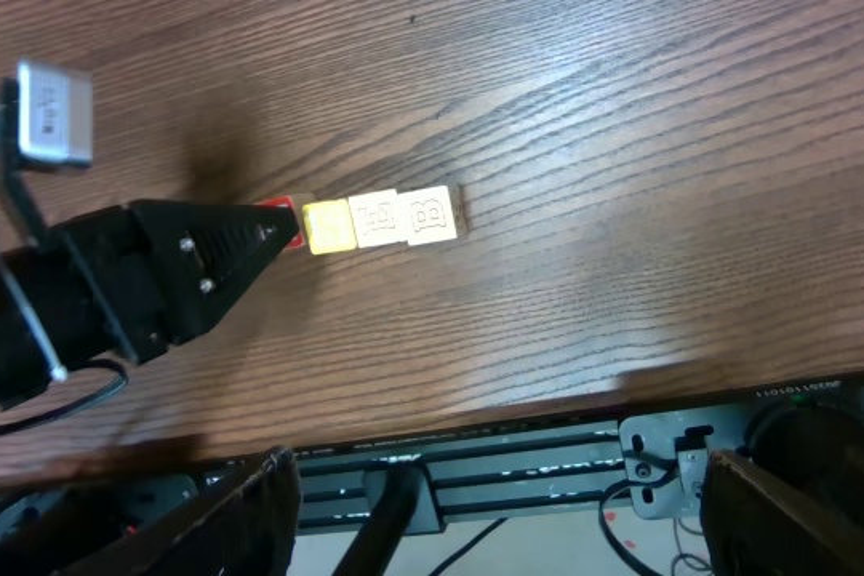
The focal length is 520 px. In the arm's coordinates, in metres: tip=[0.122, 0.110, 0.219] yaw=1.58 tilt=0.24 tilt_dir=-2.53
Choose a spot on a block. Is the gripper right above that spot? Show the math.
Block: pixel (429, 208)
Going straight down, the gripper lands at: (552, 258)
Offset right in the image ≈ -0.068 m
Offset up in the image ≈ 0.032 m
Image right, in the arm's axes = (cos(yaw), sin(yaw)) = (cos(1.58), sin(1.58)) = (-0.009, 1.000)
Image up, in the arm's axes = (-sin(yaw), cos(yaw)) = (-1.000, -0.009)
Move = offset right × image right + offset up × image up = -0.068 × (-0.009, 1.000) + 0.032 × (-1.000, -0.009) = (-0.031, -0.068) m
New position = tip + move = (0.122, 0.110) + (-0.031, -0.068) = (0.091, 0.042) m
Distance to move = √((-0.031)² + (-0.068)²) = 0.075 m
Lined up (within 0.02 m)? 0.075 ≥ 0.02, so no
